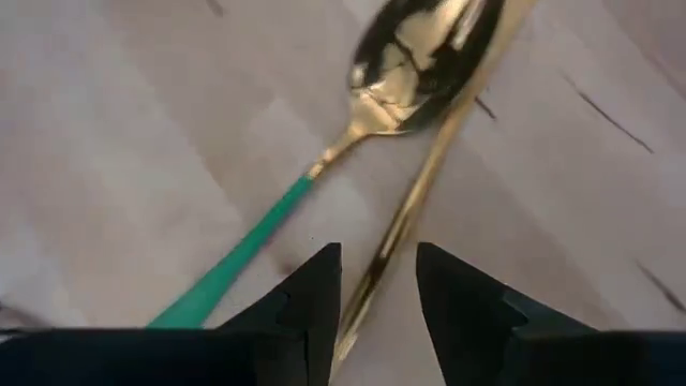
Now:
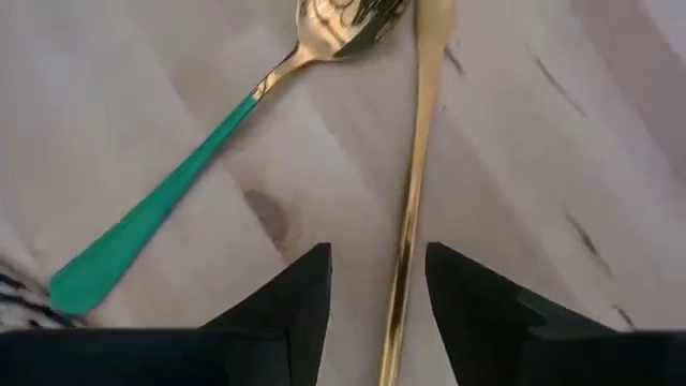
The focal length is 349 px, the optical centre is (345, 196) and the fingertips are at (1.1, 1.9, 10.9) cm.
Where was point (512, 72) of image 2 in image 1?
[553, 110]
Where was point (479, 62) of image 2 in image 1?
[514, 105]
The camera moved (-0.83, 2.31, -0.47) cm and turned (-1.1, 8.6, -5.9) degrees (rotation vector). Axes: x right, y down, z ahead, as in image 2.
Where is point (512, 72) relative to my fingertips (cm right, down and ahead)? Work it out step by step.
Match in image 1: (553, 110)
Lens distortion: small
With the camera's turn undone = (553, 110) rotated by (1.1, -8.6, 5.9) degrees = (495, 127)
Disparity in y = 127 - 72 = 55 px
Pixels from centre = 127 - 196 = -69 px
Depth = (focal length · move down - pixels from centre · move ahead) / disparity = (349 · 2.31 - (-69) · (-0.47)) / 55 = (806.19 - 32.43) / 55 = 773.76 / 55 = 14.1 cm
Right of the camera = (x - centre x) · depth / focal length = (512 - 345) · 14.1 / 349 = 6.7 cm
Down from the camera = (y - centre y) · depth / focal length = (72 - 196) · 14.1 / 349 = -5.0 cm
From the fingertips = (right, down, depth) - fingertips = (6.7, -5.0, 14.1) - (1.1, 1.9, 10.9) = (5.6, -6.9, 3.2) cm
Would closing now pinch that exact spot? no
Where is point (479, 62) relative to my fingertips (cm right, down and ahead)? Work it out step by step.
Match in image 1: (514, 105)
Lens distortion: small
With the camera's turn undone = (514, 105) rotated by (1.1, -8.6, 5.9) degrees = (462, 118)
Disparity in y = 118 - 62 = 56 px
Pixels from centre = 118 - 196 = -78 px
Depth = (focal length · move down - pixels from centre · move ahead) / disparity = (349 · 2.31 - (-78) · (-0.47)) / 56 = (806.19 - 36.66) / 56 = 769.53 / 56 = 13.7 cm
Right of the camera = (x - centre x) · depth / focal length = (479 - 345) · 13.7 / 349 = 5.3 cm
Down from the camera = (y - centre y) · depth / focal length = (62 - 196) · 13.7 / 349 = -5.3 cm
From the fingertips = (right, down, depth) - fingertips = (5.3, -5.3, 13.7) - (1.1, 1.9, 10.9) = (4.2, -7.2, 2.8) cm
Would closing now pinch that exact spot? no
